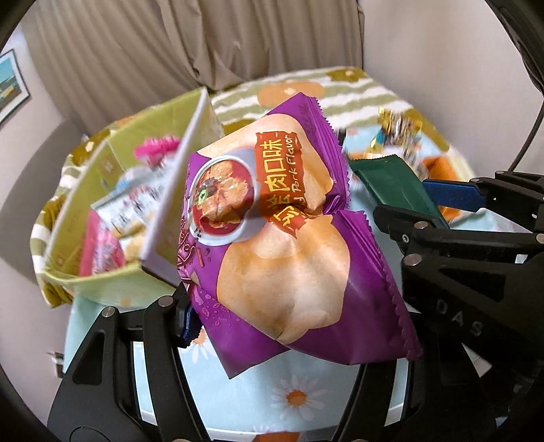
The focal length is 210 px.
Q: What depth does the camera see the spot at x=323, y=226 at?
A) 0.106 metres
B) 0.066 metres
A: B
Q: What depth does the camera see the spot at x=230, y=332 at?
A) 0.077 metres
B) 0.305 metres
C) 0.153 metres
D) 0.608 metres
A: A
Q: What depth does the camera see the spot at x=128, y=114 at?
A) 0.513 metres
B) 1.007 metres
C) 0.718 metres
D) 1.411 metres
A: B
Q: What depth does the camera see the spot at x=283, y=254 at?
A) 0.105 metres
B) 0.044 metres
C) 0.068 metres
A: C
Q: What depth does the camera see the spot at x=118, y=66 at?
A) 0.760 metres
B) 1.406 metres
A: A
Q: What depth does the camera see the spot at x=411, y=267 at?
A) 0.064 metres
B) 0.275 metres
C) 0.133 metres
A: A
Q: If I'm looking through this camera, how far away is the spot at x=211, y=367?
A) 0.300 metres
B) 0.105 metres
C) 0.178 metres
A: C
